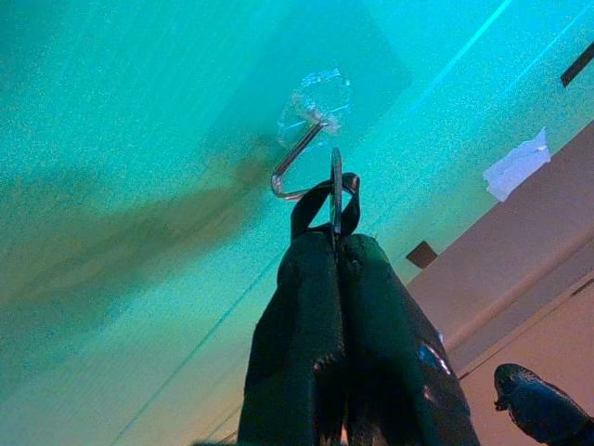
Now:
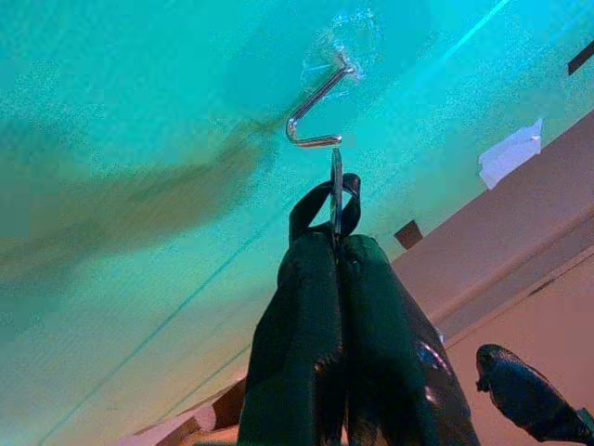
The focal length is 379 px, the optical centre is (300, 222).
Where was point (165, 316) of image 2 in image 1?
[181, 357]
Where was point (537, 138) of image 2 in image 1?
[544, 148]
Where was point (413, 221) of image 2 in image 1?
[424, 242]
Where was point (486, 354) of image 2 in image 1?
[505, 376]
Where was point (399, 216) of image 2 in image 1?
[408, 239]
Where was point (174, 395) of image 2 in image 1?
[201, 431]
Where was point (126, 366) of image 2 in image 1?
[149, 407]
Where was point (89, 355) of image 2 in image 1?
[111, 400]
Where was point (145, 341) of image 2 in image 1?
[164, 382]
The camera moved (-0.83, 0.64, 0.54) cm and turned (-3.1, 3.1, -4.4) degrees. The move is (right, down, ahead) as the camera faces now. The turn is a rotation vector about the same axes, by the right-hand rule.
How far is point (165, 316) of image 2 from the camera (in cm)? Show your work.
Same point in image 1: (181, 357)
Lens distortion: small
Without the rotation = (181, 357) rotated by (3.1, -3.1, 4.4) degrees = (151, 326)
Parallax in x = 151 − 165 = -14 px
Pixels from centre = 151 − 300 = -149 px
Depth = (focal length × move right − pixels from centre × move ahead) ÷ parallax = (379 × (-0.83) − (-149) × 0.54) ÷ (-14) = (-314.57 − (-80.46)) ÷ (-14) = -234.11 ÷ (-14) = 16.7 cm
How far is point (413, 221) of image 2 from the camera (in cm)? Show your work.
Same point in image 1: (424, 242)
Lens distortion: small
Without the rotation = (424, 242) rotated by (3.1, -3.1, 4.4) degrees = (400, 230)
Parallax in x = 400 − 413 = -13 px
Pixels from centre = 400 − 300 = 100 px
Depth = (focal length × move right − pixels from centre × move ahead) ÷ parallax = (379 × (-0.83) − 100 × 0.54) ÷ (-13) = (-314.57 − 54) ÷ (-13) = -368.57 ÷ (-13) = 28.4 cm
